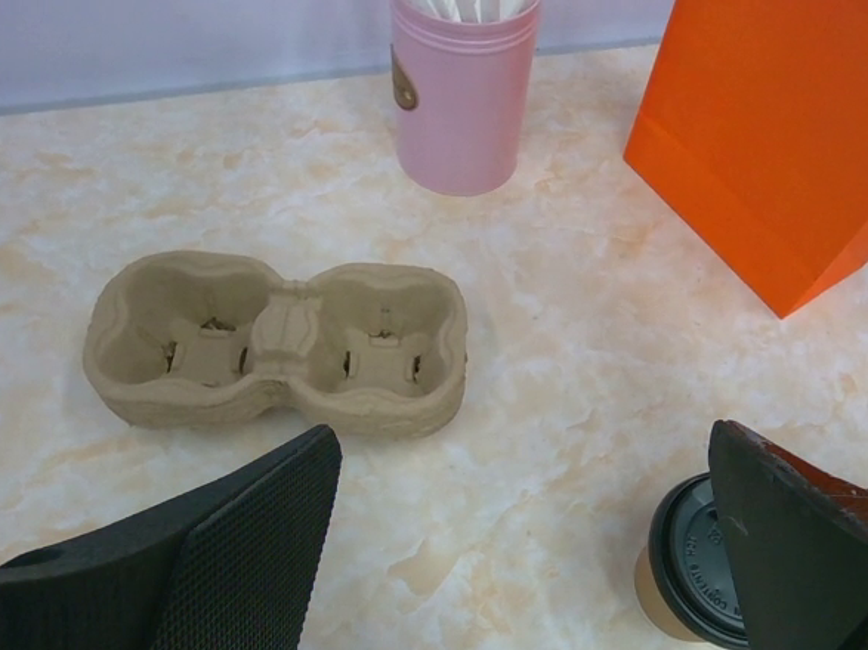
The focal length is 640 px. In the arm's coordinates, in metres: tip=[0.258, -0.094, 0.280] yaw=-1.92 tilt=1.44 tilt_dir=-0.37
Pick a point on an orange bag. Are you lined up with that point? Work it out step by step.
Orange bag: at (819, 104)
Where the gripper would land if it went straight down: (470, 633)
Error right in the image ≈ 0.205 m
Error up in the image ≈ 0.294 m
Image right, in the arm's axes = (cos(yaw), sin(yaw)) = (cos(-1.92), sin(-1.92)) = (-0.342, -0.940)
Image up, in the arm's axes = (-sin(yaw), cos(yaw)) = (0.940, -0.342)
Move = error right · image right + error up · image up = 0.205 · (-0.342, -0.940) + 0.294 · (0.940, -0.342) = (0.206, -0.293) m
New position = tip + move = (0.258, -0.094) + (0.206, -0.293) = (0.464, -0.387) m
Distance to move = √(0.206² + (-0.293)²) = 0.358 m
Lined up (within 0.02 m)? 0.358 ≥ 0.02, so no
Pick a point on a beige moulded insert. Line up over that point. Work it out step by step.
Beige moulded insert: at (224, 343)
Where the gripper would land if it went straight down: (470, 633)
Error right in the image ≈ -0.168 m
Error up in the image ≈ 0.163 m
Image right, in the arm's axes = (cos(yaw), sin(yaw)) = (cos(-1.92), sin(-1.92)) = (-0.342, -0.940)
Image up, in the arm's axes = (-sin(yaw), cos(yaw)) = (0.940, -0.342)
Move = error right · image right + error up · image up = -0.168 · (-0.342, -0.940) + 0.163 · (0.940, -0.342) = (0.211, 0.102) m
New position = tip + move = (0.258, -0.094) + (0.211, 0.102) = (0.469, 0.008) m
Distance to move = √(0.211² + 0.102²) = 0.234 m
Lined up already (within 0.02 m)? 0.234 ≥ 0.02, so no
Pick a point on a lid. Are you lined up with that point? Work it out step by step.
Lid: at (689, 560)
Where the gripper would land if it went straight down: (470, 633)
Error right in the image ≈ 0.102 m
Error up in the image ≈ 0.019 m
Image right, in the arm's axes = (cos(yaw), sin(yaw)) = (cos(-1.92), sin(-1.92)) = (-0.342, -0.940)
Image up, in the arm's axes = (-sin(yaw), cos(yaw)) = (0.940, -0.342)
Move = error right · image right + error up · image up = 0.102 · (-0.342, -0.940) + 0.019 · (0.940, -0.342) = (-0.017, -0.102) m
New position = tip + move = (0.258, -0.094) + (-0.017, -0.102) = (0.241, -0.196) m
Distance to move = √((-0.017)² + (-0.102)²) = 0.103 m
Lined up (within 0.02 m)? 0.103 ≥ 0.02, so no
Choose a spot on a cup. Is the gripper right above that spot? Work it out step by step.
Cup: at (459, 59)
Where the gripper would land if it went straight down: (470, 633)
Error right in the image ≈ -0.030 m
Error up in the image ≈ 0.340 m
Image right, in the arm's axes = (cos(yaw), sin(yaw)) = (cos(-1.92), sin(-1.92)) = (-0.342, -0.940)
Image up, in the arm's axes = (-sin(yaw), cos(yaw)) = (0.940, -0.342)
Move = error right · image right + error up · image up = -0.030 · (-0.342, -0.940) + 0.340 · (0.940, -0.342) = (0.330, -0.088) m
New position = tip + move = (0.258, -0.094) + (0.330, -0.088) = (0.588, -0.182) m
Distance to move = √(0.330² + (-0.088)²) = 0.342 m
Lined up (within 0.02 m)? 0.342 ≥ 0.02, so no
